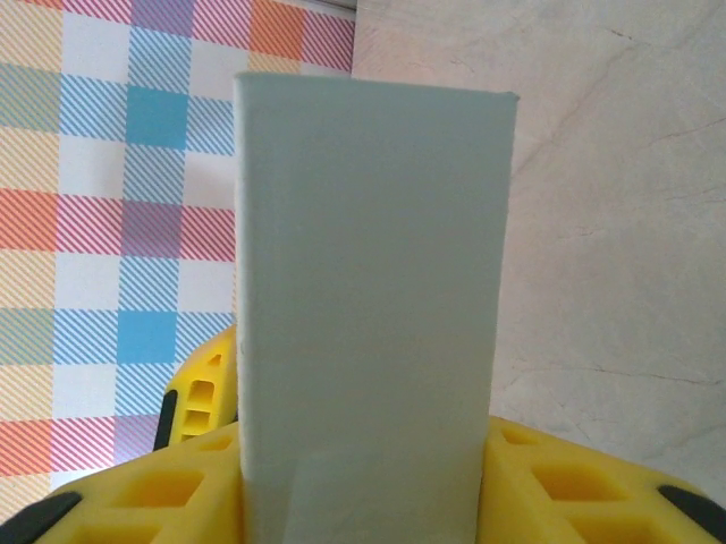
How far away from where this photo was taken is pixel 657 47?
23.0 cm

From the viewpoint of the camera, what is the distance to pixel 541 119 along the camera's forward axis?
0.308 m

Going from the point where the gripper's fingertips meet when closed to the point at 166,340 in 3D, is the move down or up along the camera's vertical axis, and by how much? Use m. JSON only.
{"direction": "down", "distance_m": 0.075}

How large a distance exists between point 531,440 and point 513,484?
16 mm

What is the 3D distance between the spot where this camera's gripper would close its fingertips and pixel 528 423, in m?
0.251

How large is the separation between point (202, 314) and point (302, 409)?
719mm

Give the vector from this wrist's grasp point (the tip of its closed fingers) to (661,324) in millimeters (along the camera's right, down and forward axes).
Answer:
(151, -10, 128)

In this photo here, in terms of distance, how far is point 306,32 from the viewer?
0.755m

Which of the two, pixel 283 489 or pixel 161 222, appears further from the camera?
pixel 161 222

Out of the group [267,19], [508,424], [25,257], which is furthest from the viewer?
[267,19]

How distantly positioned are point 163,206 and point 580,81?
62.1 centimetres

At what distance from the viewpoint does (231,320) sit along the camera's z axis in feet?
2.494

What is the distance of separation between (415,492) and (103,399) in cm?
76.7

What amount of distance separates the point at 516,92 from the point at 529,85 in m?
0.014

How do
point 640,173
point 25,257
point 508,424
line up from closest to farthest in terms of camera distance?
point 508,424 < point 640,173 < point 25,257

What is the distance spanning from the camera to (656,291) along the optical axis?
22.4 cm

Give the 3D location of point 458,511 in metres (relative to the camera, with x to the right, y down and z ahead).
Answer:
(0.018, 0.043, 0.080)

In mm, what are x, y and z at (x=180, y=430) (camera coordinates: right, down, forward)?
(-76, 68, 192)

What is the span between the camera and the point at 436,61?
456 millimetres

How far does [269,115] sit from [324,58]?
793 mm

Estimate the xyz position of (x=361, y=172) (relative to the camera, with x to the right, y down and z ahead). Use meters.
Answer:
(0.001, -0.015, 0.065)

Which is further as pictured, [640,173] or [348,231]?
[640,173]

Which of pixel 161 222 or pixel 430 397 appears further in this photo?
pixel 161 222

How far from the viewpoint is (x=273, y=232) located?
6.5 cm

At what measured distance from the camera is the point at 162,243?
2.334 feet

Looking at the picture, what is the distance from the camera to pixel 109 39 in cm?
65.8

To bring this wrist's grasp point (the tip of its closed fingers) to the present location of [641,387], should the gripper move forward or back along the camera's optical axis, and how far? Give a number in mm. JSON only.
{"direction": "forward", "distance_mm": 137}
